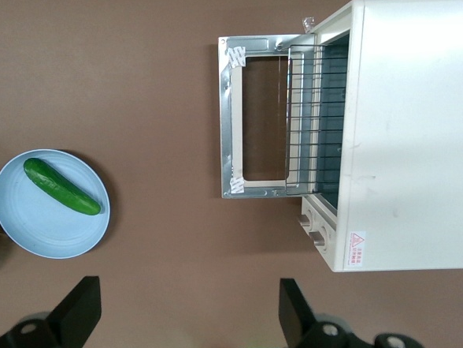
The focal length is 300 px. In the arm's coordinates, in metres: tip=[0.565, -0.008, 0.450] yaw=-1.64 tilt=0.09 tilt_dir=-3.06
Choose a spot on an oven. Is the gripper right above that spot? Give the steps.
Oven: pixel (404, 134)
Spot straight below the gripper: (207, 150)
Gap right in the image ≈ 0.256 m
Gap up in the image ≈ 0.044 m
Image right, in the arm's axes = (cos(yaw), sin(yaw)) = (cos(-1.64), sin(-1.64)) = (-0.069, -0.998)
Image up, in the arm's axes = (-sin(yaw), cos(yaw)) = (0.998, -0.069)
Move = gap right × image right + gap up × image up = 0.256 × (-0.069, -0.998) + 0.044 × (0.998, -0.069) = (0.026, -0.259) m
Goal = tip + move = (0.565, -0.008) + (0.026, -0.259) = (0.591, -0.267) m
Distance to move = √(0.026² + (-0.259)²) = 0.260 m
Lined up (within 0.02 m)? 0.260 ≥ 0.02, so no
